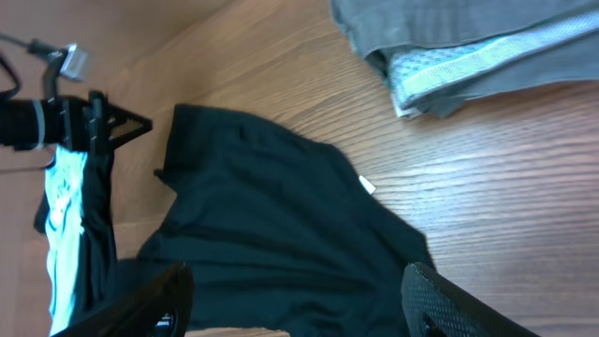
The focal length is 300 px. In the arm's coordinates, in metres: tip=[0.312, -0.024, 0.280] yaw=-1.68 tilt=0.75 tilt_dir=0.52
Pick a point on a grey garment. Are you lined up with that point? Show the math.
Grey garment: at (566, 64)
Where the gripper would land if it went straight down: (419, 234)
Offset right in the image ≈ 0.128 m
Offset up in the image ≈ 0.143 m
Image right, in the arm's axes = (cos(yaw), sin(yaw)) = (cos(-1.68), sin(-1.68)) = (-0.109, -0.994)
Image up, in the arm's axes = (-sin(yaw), cos(yaw)) = (0.994, -0.109)
Move = offset right × image right + offset up × image up = 0.128 × (-0.109, -0.994) + 0.143 × (0.994, -0.109) = (0.128, -0.143) m
Target = tip + move = (0.312, -0.024) + (0.128, -0.143) = (0.440, -0.167) m
Distance to move = √(0.128² + (-0.143)²) = 0.192 m
Lined up (within 0.02 m)? 0.192 ≥ 0.02, so no
